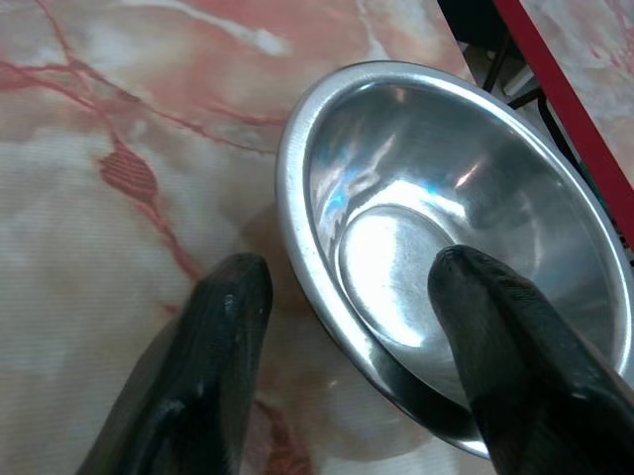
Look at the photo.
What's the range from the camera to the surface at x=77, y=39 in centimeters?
14.6 cm

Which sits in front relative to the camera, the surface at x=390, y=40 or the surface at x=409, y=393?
the surface at x=409, y=393

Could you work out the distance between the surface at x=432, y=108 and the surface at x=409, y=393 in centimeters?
9.9 cm

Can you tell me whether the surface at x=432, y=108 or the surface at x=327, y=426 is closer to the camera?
the surface at x=327, y=426

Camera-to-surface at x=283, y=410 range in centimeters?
11.0 cm

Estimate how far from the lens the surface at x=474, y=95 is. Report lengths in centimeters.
13.9 cm

